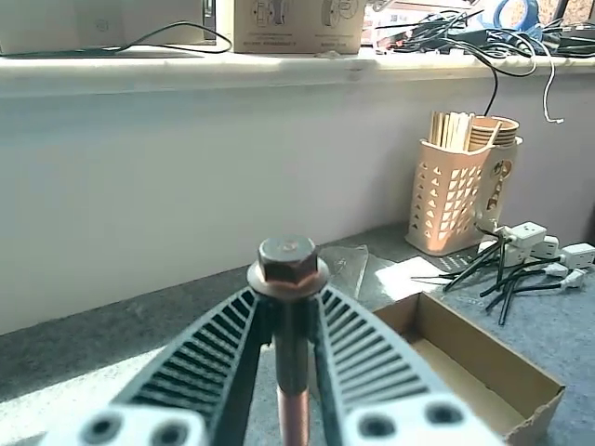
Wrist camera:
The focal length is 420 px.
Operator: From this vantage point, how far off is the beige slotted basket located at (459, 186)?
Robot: About 58.1 centimeters.
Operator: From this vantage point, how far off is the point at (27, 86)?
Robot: About 35.2 centimeters.
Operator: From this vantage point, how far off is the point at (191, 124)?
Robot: About 46.1 centimeters.
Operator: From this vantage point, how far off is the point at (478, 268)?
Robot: About 57.5 centimeters.
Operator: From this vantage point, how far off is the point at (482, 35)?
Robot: About 65.7 centimeters.
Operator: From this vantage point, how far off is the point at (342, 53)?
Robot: About 53.5 centimeters.
